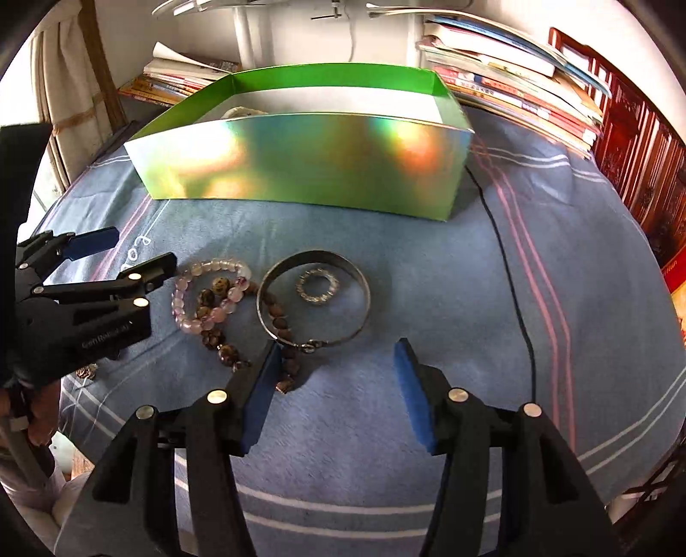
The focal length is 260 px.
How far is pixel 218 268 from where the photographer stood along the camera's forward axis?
162 millimetres

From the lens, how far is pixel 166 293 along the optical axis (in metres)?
0.154

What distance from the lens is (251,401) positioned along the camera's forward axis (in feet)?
0.247

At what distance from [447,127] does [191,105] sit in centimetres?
27.9

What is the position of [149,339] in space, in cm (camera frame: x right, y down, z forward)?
(-12.1, 3.9, 13.4)

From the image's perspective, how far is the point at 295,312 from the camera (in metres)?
0.144

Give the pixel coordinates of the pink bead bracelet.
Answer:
[205,291]

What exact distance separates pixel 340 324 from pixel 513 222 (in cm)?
16.3

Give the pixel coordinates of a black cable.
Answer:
[508,274]

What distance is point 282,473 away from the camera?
9.6 cm

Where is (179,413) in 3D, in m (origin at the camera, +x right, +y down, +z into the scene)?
(-0.054, 0.045, 0.068)

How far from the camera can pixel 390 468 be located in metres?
0.096

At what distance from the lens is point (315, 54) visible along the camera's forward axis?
0.435 metres

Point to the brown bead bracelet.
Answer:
(222, 317)

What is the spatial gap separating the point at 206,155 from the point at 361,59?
0.503 meters

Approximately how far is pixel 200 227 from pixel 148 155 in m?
0.086

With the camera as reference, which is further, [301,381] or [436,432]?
[301,381]

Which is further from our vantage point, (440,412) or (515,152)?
(515,152)

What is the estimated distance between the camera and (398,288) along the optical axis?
0.492 ft

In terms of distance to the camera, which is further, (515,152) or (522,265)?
(515,152)

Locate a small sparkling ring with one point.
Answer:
[317, 286]
